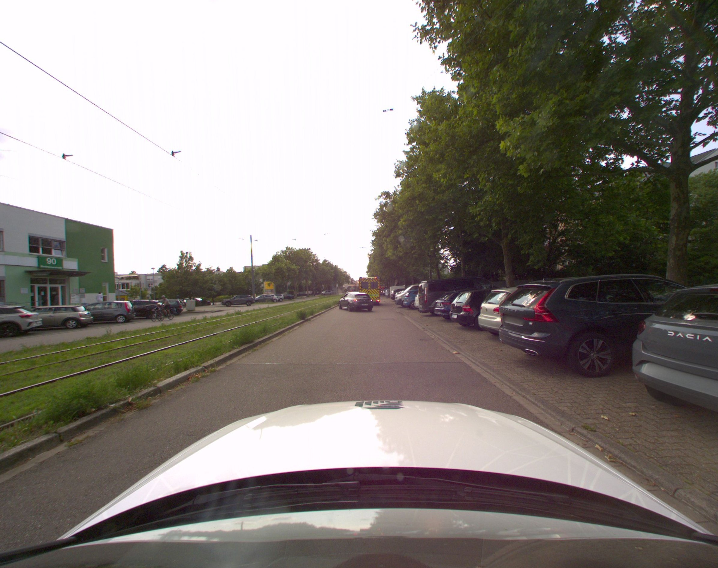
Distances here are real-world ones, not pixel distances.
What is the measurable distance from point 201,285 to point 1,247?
1907 cm

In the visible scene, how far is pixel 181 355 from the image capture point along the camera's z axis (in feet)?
24.6

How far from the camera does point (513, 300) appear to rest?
5858mm

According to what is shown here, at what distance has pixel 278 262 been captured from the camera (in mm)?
61326

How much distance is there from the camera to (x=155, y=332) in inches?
480

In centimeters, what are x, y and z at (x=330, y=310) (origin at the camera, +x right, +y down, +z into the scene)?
(-218, 208, 2328)

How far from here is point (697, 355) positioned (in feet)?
8.55

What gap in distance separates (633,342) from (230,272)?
199 ft

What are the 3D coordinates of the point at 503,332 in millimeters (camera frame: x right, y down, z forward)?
(2931, 964, 5669)

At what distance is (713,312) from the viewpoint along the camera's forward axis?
100 inches

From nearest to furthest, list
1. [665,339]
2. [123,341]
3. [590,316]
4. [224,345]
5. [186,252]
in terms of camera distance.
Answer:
[665,339] → [590,316] → [224,345] → [123,341] → [186,252]

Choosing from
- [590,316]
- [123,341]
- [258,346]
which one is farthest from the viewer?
[123,341]

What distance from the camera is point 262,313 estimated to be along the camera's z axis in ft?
69.3

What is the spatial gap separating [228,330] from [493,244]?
24097mm

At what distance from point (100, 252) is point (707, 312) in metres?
44.3

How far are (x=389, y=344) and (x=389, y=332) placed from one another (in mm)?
2241

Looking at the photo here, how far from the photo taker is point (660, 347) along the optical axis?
2977 mm

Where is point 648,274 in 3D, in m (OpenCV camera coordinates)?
(5.07, -0.17, 4.79)

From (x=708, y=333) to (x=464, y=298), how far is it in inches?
342

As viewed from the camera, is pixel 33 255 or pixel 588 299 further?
pixel 33 255

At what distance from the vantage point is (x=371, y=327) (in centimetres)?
1198

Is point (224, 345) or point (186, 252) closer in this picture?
point (224, 345)

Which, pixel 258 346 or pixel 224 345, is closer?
pixel 224 345
